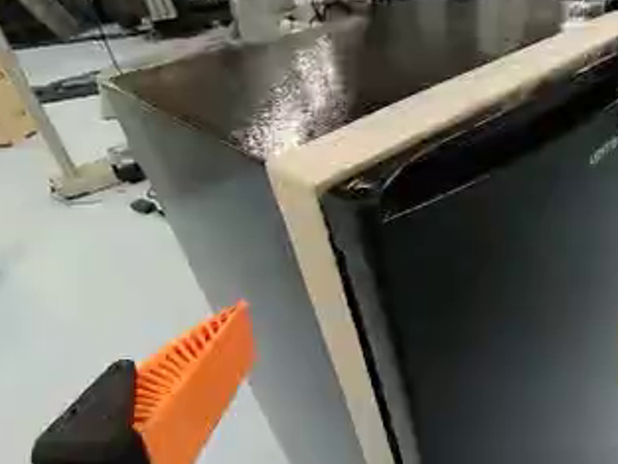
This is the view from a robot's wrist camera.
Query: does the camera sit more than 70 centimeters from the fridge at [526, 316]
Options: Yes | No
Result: No
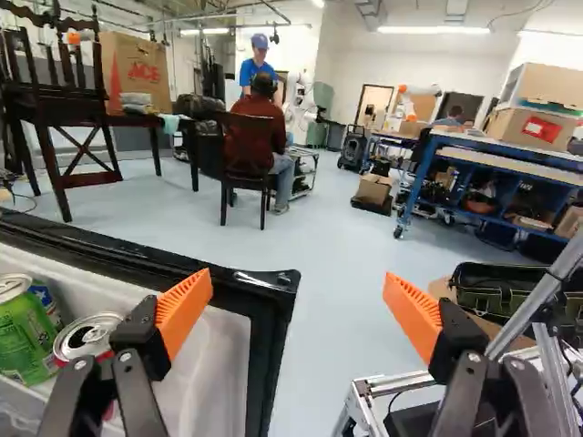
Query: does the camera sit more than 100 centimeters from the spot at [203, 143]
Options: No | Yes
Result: Yes
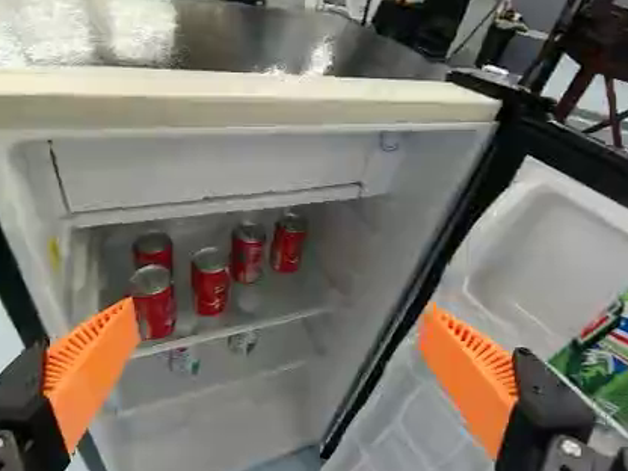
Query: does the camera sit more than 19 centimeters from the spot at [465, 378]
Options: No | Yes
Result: No
